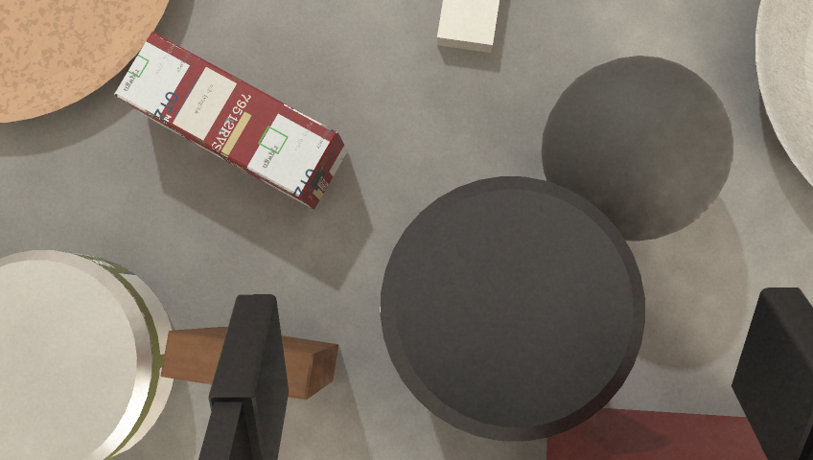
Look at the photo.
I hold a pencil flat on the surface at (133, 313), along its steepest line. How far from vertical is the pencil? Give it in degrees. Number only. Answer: 45
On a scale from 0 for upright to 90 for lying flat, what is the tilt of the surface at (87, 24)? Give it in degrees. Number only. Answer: 90
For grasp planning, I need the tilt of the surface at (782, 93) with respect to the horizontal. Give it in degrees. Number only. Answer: 26
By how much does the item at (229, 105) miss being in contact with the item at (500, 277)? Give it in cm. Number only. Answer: 4.6
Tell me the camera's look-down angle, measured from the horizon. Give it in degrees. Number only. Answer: 84
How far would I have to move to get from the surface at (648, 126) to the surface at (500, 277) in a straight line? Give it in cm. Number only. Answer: 9.2
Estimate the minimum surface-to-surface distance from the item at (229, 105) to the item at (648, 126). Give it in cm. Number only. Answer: 7.5
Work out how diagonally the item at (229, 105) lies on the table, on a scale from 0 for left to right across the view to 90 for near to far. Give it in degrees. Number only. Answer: 29
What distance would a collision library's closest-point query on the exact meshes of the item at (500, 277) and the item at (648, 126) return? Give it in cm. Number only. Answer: 1.3
